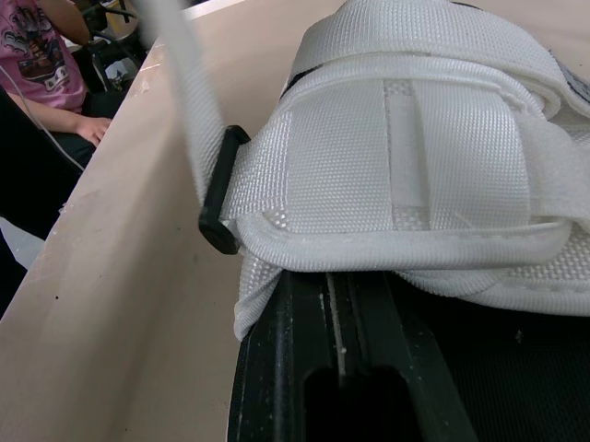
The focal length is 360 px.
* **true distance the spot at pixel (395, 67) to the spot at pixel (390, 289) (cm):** 4.8
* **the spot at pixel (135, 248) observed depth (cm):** 17.6
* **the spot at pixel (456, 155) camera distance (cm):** 6.8
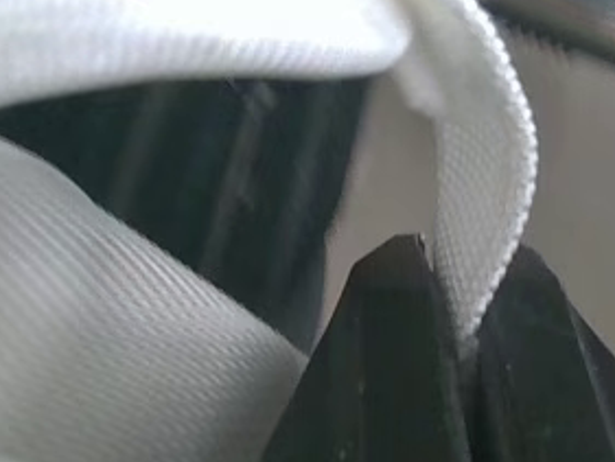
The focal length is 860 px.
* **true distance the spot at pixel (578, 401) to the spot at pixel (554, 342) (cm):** 0.6
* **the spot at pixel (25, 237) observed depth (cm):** 7.7
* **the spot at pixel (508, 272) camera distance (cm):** 7.4
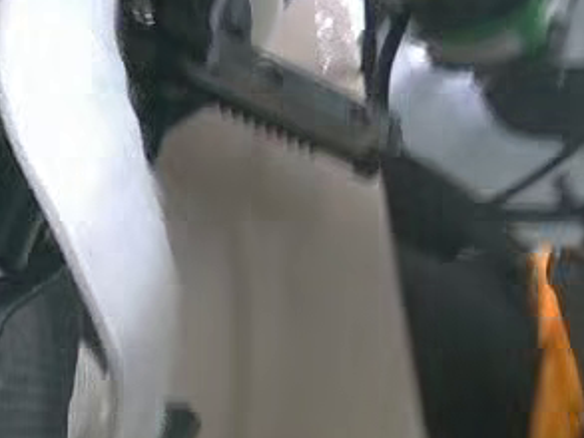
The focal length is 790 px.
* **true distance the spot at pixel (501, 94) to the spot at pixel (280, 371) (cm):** 15.1
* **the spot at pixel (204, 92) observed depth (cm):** 15.4
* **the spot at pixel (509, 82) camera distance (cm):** 30.5
